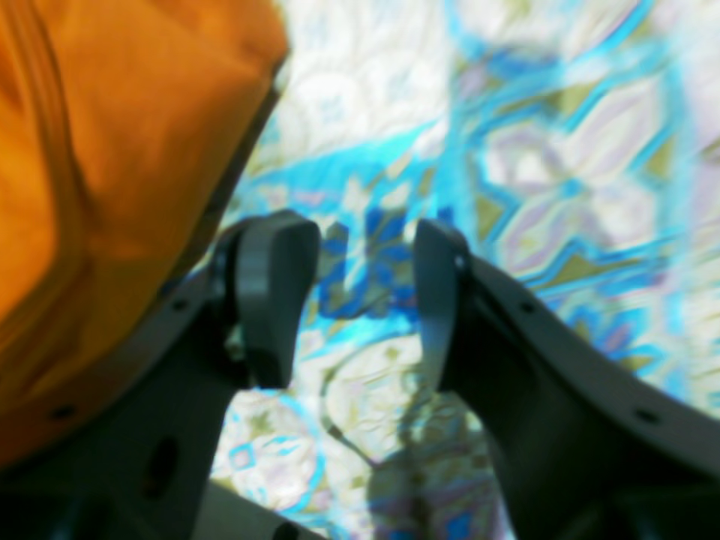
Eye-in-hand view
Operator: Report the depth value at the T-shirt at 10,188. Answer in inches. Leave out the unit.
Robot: 4.8
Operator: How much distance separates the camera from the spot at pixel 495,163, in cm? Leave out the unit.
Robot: 17.2
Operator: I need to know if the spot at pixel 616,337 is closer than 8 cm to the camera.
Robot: No.
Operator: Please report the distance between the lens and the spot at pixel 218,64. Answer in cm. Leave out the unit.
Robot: 13.5
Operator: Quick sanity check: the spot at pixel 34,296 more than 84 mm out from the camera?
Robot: Yes.
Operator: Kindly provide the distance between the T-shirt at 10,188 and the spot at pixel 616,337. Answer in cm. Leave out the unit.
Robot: 24.1
